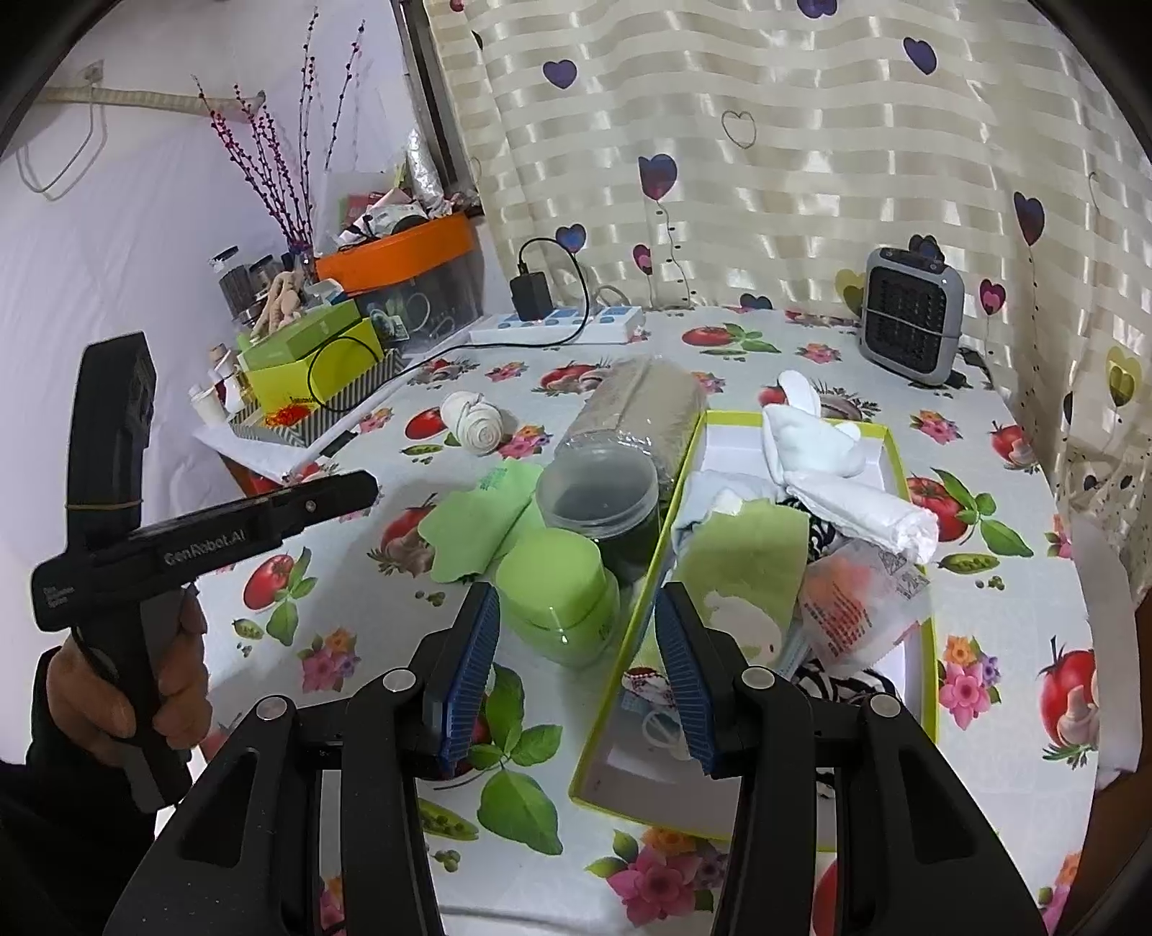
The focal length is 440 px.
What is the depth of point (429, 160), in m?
0.604
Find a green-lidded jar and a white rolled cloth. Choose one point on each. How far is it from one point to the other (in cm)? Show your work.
Green-lidded jar: at (557, 598), depth ~ 19.3 cm
White rolled cloth: at (857, 507), depth ~ 19.7 cm
Gap across the image ~ 15.9 cm
Depth gap = 19.7 - 19.3 = 0.4 cm
Total distance = sqrt(gap across the image**2 + depth gap**2) = sqrt(15.9**2 + 0.4**2) = 15.9 cm
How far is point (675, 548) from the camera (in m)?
0.238
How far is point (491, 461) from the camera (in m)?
0.395
